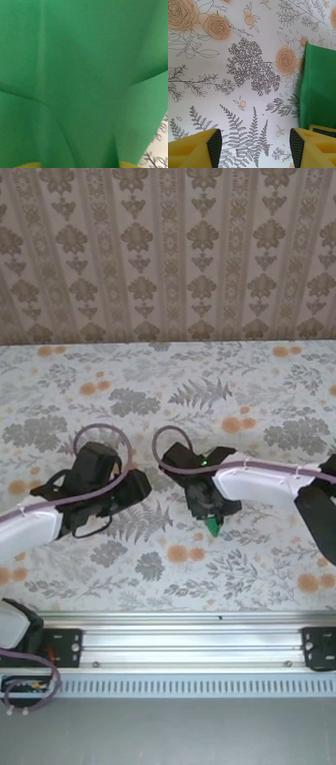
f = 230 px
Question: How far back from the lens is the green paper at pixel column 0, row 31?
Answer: It's about 3.1 in away.

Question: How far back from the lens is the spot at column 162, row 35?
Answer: It's about 3.7 in away.

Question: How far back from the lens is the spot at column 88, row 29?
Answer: It's about 3.4 in away.

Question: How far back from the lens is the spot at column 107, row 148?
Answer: It's about 3.6 in away.

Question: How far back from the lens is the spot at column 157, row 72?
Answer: It's about 3.7 in away.

